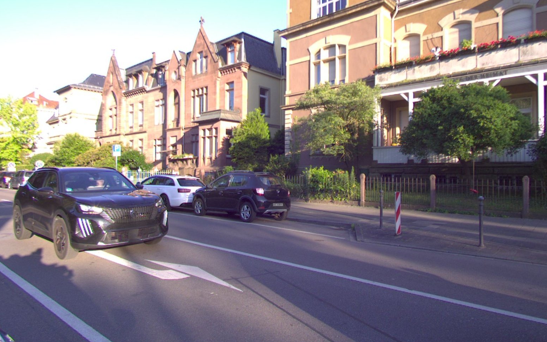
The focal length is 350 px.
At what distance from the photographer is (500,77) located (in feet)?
49.0

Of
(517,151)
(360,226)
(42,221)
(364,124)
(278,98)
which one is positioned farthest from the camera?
(278,98)

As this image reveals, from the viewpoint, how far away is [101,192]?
6875mm

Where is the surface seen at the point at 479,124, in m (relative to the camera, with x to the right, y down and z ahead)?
(6.88, -1.52, 11.60)

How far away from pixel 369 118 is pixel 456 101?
4864mm

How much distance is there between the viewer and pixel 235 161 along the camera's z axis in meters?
25.0

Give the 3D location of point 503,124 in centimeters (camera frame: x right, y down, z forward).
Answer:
(754, -149, 1136)

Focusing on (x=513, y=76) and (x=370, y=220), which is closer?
(x=370, y=220)

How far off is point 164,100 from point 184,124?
16.1 ft

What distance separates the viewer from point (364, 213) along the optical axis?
13.2 metres

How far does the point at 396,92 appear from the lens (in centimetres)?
1804

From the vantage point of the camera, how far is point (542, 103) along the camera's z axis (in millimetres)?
13924

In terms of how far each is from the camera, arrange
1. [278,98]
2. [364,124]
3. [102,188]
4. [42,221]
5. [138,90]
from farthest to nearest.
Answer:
[138,90] > [278,98] > [364,124] > [102,188] > [42,221]

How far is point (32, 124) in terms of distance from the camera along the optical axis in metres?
61.7

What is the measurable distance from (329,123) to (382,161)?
12.6 feet

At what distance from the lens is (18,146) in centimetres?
6201

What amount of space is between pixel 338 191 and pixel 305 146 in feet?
24.5

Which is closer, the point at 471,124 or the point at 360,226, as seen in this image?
the point at 360,226

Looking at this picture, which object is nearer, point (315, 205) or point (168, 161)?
point (315, 205)

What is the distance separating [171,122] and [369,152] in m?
22.3

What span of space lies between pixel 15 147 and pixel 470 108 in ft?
231

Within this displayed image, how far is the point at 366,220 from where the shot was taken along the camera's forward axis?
37.9 ft

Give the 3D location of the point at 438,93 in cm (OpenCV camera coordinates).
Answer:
(655, -299, 1378)
